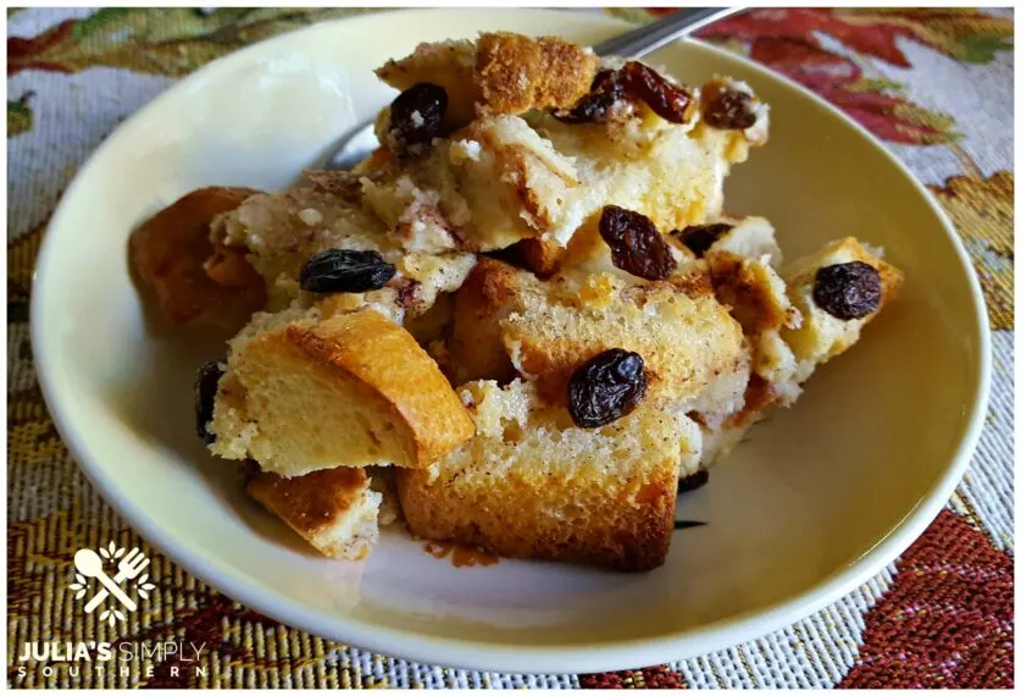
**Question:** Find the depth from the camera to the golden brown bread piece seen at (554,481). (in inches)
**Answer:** 9.2 in

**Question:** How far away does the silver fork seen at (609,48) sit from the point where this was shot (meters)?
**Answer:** 0.312 m

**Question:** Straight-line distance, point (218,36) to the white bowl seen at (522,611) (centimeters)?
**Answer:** 20.4 cm

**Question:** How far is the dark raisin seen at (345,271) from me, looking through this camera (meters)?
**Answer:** 0.236 m

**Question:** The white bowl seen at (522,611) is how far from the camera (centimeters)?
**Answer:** 22.9 cm

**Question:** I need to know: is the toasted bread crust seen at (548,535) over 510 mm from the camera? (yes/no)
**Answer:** No

